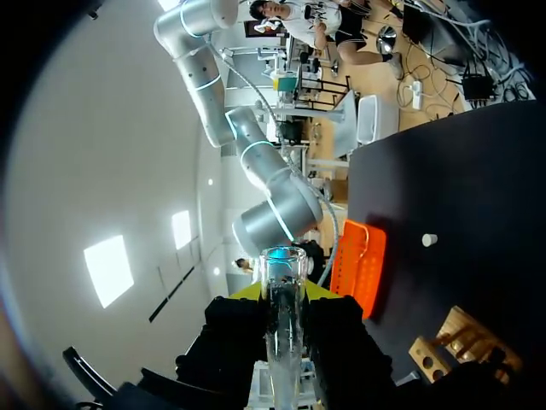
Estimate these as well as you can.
Operator: Tell me how far into the scene the surface at (136, 168) sits, measured from the camera.
Robot: 1.61 m
Operator: how far away is the surface at (390, 92) from the camera in this shot
Robot: 1.15 m
Operator: Does the surface at (191, 171) appear closer to the camera than the surface at (165, 195) in this picture? Write 1 for yes and 0 for no.
Robot: 0
Operator: please estimate depth for the surface at (390, 84)
Robot: 1.12 m
Operator: need distance the surface at (165, 195) to the surface at (191, 171)
Robot: 1.09 m
